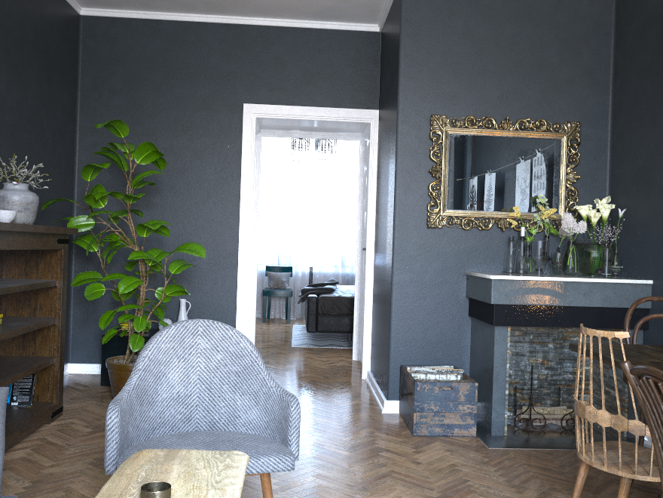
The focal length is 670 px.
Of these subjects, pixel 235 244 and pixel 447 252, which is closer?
pixel 447 252

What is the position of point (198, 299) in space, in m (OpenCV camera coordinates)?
(-1.11, 0.42, 5.60)

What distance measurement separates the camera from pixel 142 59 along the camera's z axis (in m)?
5.57

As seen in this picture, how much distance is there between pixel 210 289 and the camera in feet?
18.4

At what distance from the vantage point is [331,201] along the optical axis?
10178mm

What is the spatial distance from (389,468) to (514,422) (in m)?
1.17

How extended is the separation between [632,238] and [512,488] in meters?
1.97

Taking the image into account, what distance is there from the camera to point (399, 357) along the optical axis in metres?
4.54

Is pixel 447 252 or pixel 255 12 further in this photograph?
pixel 255 12

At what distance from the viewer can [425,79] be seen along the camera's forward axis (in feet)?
14.9

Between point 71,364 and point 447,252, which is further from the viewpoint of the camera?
point 71,364

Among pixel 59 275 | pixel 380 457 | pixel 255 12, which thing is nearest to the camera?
pixel 380 457

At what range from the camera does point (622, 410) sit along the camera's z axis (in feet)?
13.4

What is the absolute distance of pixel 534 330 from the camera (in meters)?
4.55

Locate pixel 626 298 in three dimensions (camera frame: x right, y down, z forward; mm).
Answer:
(1781, 298, 4003)

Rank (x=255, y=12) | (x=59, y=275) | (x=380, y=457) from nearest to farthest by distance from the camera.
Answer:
(x=380, y=457), (x=59, y=275), (x=255, y=12)

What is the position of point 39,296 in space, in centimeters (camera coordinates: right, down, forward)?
(-181, 30, 417)

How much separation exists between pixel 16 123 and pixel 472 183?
3.04m

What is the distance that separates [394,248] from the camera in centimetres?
454

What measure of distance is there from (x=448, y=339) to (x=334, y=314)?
3.05m

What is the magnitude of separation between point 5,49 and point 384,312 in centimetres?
303

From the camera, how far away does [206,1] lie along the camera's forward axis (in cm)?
527

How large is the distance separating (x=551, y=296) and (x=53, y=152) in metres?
3.71
